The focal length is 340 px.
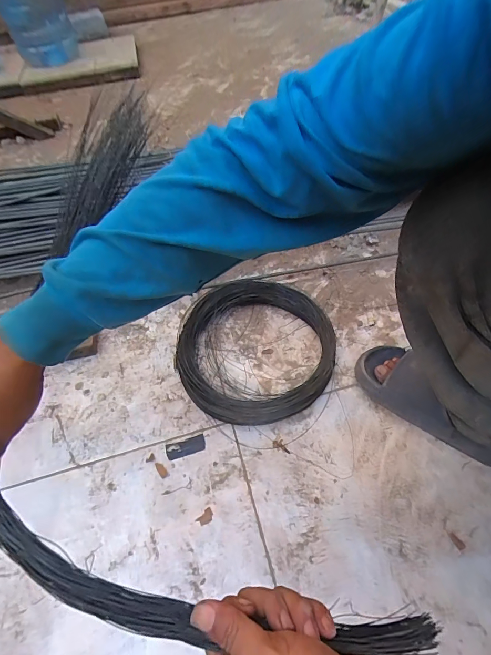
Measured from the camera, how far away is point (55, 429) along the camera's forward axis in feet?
2.027

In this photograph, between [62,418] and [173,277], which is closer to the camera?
[173,277]

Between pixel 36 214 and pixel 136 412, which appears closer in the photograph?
pixel 136 412

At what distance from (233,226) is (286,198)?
46mm

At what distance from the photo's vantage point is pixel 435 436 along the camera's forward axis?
1.843 feet

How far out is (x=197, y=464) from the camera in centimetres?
56.9

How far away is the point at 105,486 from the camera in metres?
0.560

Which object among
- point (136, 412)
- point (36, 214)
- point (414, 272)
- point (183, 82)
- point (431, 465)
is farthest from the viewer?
point (183, 82)

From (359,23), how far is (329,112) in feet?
8.147

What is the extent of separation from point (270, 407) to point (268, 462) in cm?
8.9

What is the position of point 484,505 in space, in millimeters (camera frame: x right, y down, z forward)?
(354, 264, 510)

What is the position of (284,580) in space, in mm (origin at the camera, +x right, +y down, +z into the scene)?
(54, 347, 474)

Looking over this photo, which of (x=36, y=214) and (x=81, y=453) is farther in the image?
(x=36, y=214)

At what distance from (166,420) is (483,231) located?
53.7 cm

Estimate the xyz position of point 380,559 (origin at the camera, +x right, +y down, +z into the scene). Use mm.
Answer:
(188, 324, 481)

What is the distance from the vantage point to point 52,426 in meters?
0.621

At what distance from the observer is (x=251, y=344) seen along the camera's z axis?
0.698 metres

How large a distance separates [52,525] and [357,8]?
2868 millimetres

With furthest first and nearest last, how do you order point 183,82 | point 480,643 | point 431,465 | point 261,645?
point 183,82 > point 431,465 > point 480,643 > point 261,645

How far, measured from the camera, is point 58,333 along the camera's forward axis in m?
0.261

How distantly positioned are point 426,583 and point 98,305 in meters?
0.544

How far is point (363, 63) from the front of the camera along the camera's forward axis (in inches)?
8.41

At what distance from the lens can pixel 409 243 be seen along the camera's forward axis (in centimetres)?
29.7
